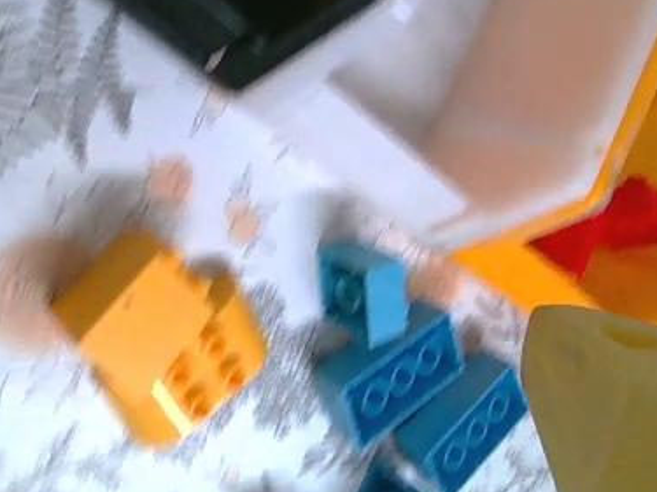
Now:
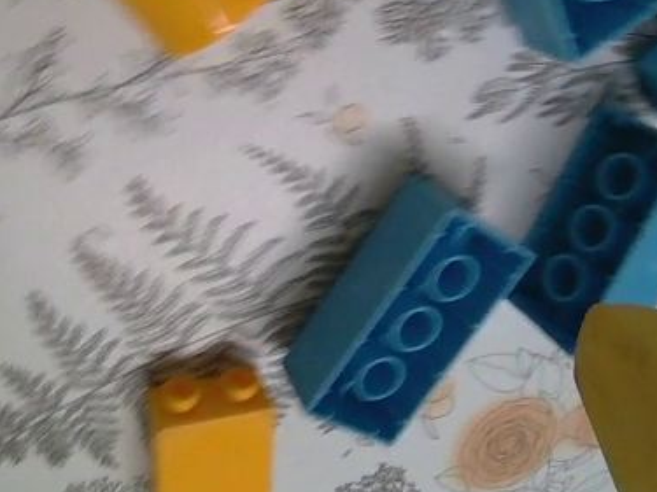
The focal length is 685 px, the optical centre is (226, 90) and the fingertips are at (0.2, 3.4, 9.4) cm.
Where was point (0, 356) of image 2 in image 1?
out of view
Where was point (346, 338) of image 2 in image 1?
out of view
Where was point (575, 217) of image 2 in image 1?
out of view
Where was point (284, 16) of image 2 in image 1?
[207, 422]
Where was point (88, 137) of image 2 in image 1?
out of view
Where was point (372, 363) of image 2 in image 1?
out of view
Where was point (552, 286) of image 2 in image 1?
out of view
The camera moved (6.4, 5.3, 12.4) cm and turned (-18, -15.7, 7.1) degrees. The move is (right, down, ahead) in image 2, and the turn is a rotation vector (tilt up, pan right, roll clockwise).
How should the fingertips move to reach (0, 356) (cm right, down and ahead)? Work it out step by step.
Match in image 1: out of view, so can't triangulate
Depth by eye: about 16.8 cm
Right of the camera = (x - centre x) * depth / focal length = (0 - 226) * 16.8 / 685 = -5.5 cm
Down from the camera = (y - centre y) * depth / focal length = (356 - 90) * 16.8 / 685 = 6.5 cm
Offset = (right, down, depth) - fingertips = (-5.5, 6.5, 16.8) - (0.2, 3.4, 9.4) = (-5.7, 3.1, 7.4) cm
Would the fingertips close on that exact spot? no
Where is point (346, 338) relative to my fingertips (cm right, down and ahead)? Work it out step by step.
Match in image 1: out of view, so can't triangulate
Depth by eye: about 16.8 cm
Right of the camera = (x - centre x) * depth / focal length = (346 - 226) * 16.8 / 685 = 2.9 cm
Down from the camera = (y - centre y) * depth / focal length = (338 - 90) * 16.8 / 685 = 6.1 cm
Offset = (right, down, depth) - fingertips = (2.9, 6.1, 16.8) - (0.2, 3.4, 9.4) = (2.7, 2.7, 7.4) cm
Would the fingertips close on that exact spot? no
